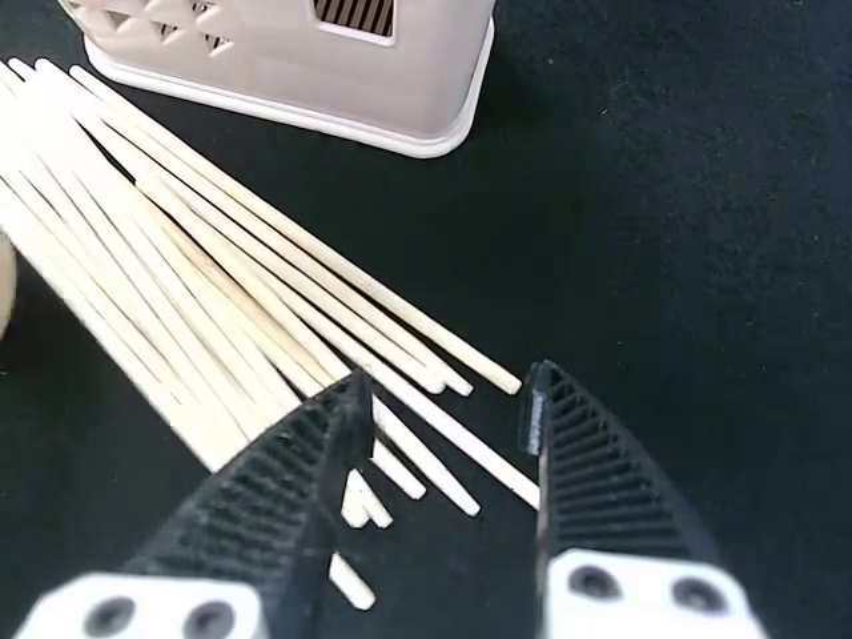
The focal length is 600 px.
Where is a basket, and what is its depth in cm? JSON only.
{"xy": [293, 59], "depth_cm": 18.2}
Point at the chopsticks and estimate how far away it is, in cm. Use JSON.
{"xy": [200, 293], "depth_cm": 20.0}
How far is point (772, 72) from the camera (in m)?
0.23
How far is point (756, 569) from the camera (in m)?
0.19
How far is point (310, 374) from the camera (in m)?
0.20
